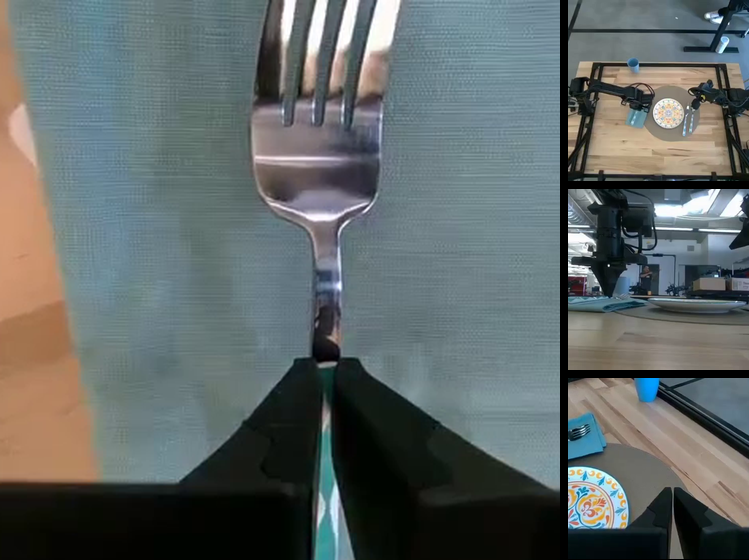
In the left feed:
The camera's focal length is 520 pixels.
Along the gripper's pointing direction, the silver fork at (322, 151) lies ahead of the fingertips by 0.3 inches.
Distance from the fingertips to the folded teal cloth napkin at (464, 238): 2.0 inches.
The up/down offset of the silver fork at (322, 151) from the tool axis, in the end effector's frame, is 1.8 inches up.
